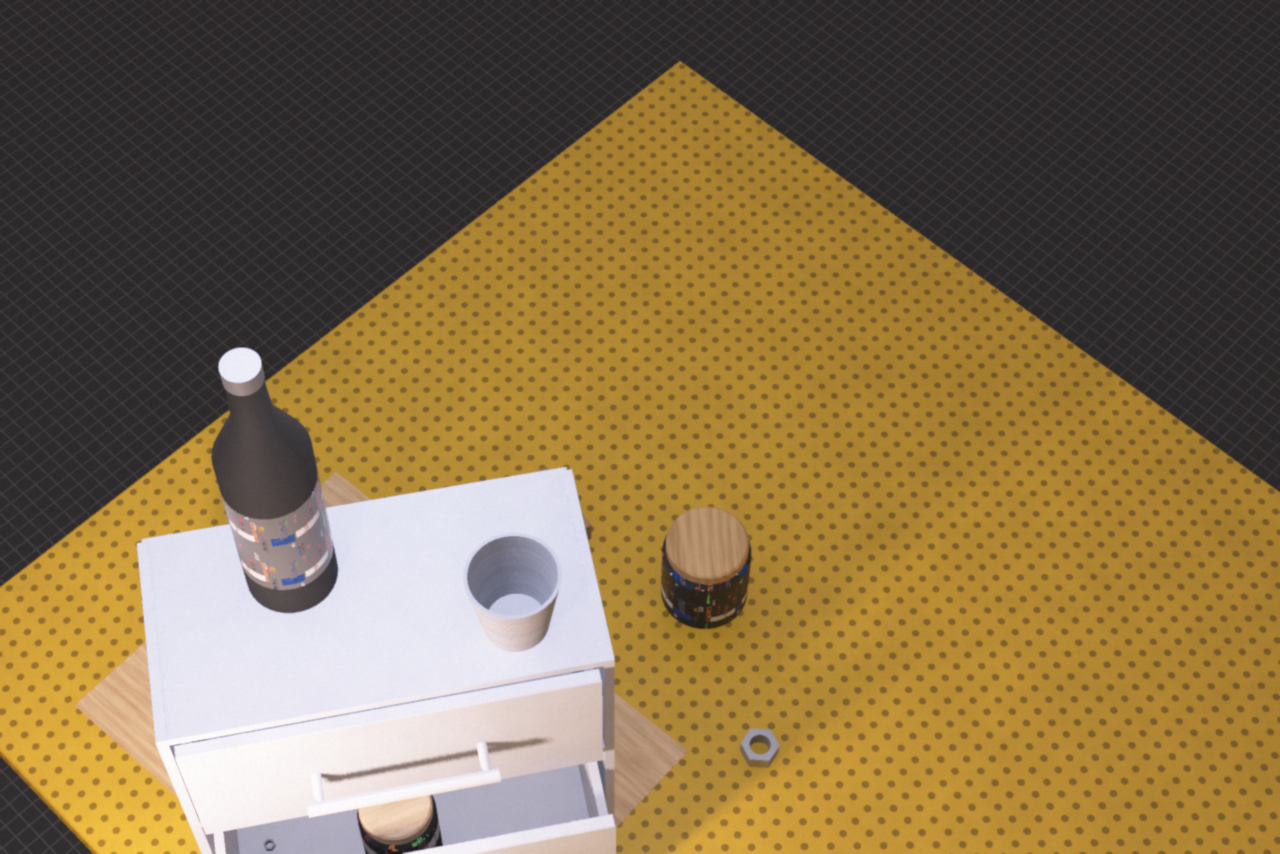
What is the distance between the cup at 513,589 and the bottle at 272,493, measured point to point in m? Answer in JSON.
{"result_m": 0.25}

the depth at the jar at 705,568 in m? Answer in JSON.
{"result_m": 2.07}

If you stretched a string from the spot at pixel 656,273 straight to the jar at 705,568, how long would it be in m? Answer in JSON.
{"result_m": 0.45}

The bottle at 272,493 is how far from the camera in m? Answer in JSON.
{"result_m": 1.62}

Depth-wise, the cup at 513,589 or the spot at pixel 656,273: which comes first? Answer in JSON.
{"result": "cup at 513,589"}

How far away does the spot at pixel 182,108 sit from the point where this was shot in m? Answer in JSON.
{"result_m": 3.61}

